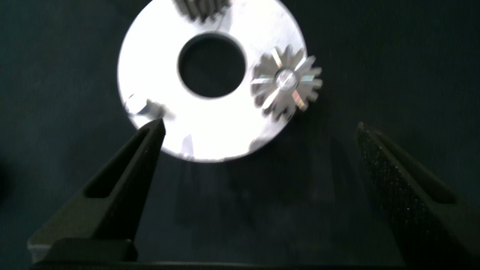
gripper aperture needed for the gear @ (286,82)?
Looks like 0.039 m.
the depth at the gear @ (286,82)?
Estimated at 0.144 m.
